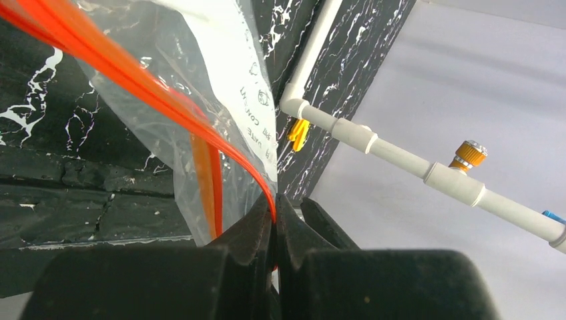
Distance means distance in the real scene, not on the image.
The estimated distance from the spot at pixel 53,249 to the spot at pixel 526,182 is 944 mm.
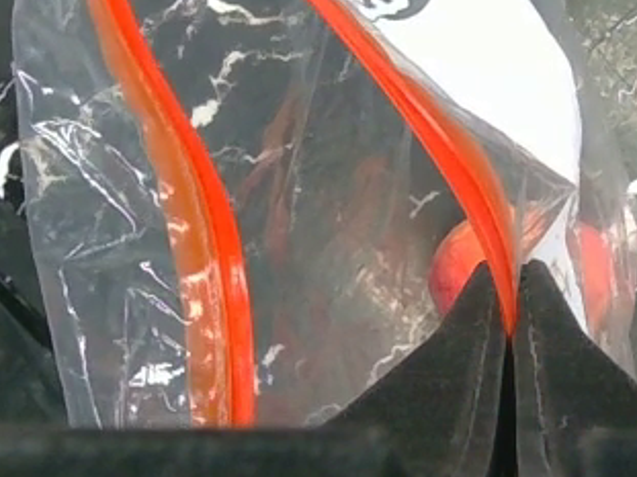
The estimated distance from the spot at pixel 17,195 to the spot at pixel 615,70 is 261 mm.
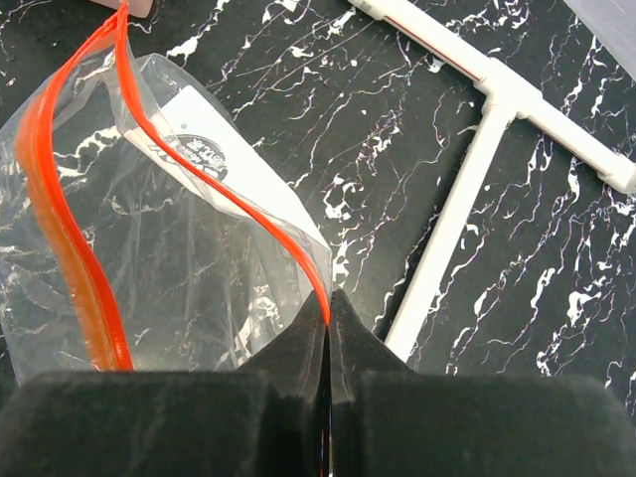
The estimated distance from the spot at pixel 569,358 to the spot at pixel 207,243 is 413 mm.
